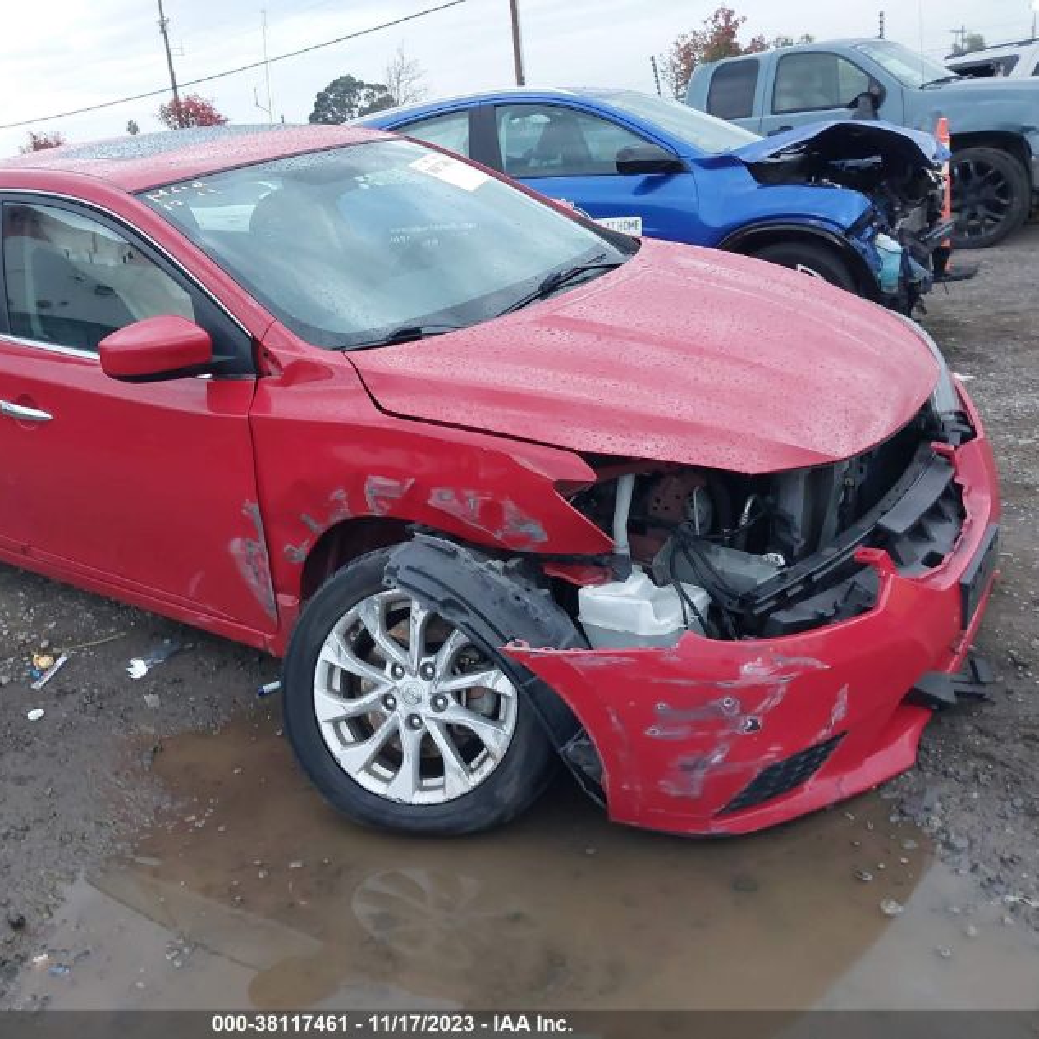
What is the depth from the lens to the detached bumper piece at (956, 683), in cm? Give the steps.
Opposite edges: (913, 701), (986, 666)
Real size parallel to the image plane ≈ 19.1 cm
Size in pixels = sqrt((986 - 913)^2 + (701 - 666)^2) = 81 px
Focal length ≈ 1140 px
Distance from the camera = focal length * real size / size in pixels = 1140 * 19.1 / 81 = 268.8 cm
